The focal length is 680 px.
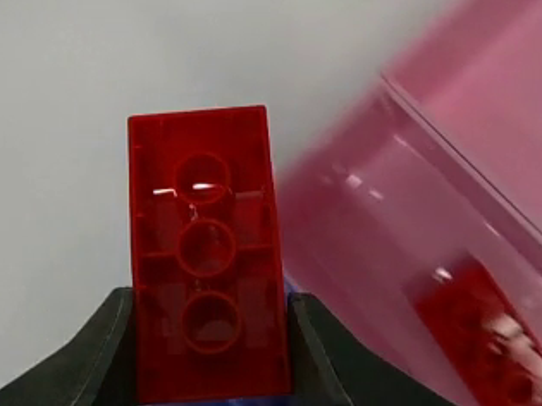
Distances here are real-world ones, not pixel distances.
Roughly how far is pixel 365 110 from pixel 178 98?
4.88 inches

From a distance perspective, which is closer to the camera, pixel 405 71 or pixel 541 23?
pixel 405 71

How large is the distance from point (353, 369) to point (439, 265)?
206 millimetres

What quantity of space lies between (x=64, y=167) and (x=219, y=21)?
111 millimetres

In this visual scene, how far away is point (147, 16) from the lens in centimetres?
34.9

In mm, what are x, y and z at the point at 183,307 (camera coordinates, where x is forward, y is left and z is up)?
(136, 18, -21)

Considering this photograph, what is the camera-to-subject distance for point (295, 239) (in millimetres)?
312

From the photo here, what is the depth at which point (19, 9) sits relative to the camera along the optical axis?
37.0cm

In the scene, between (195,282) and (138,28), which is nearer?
(195,282)

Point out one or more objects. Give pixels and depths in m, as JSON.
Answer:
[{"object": "red lego", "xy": [207, 252], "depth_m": 0.142}]

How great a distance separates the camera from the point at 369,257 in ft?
0.998

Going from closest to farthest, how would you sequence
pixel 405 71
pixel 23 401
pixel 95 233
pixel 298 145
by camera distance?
pixel 23 401 → pixel 405 71 → pixel 298 145 → pixel 95 233

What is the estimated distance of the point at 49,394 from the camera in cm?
8.7

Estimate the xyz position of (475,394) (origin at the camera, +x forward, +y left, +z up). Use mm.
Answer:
(269, -80, -75)

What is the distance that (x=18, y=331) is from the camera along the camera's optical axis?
0.350 meters

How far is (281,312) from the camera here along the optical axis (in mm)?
136

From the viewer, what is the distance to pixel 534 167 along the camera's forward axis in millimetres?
291

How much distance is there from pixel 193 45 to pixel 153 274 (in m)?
0.223
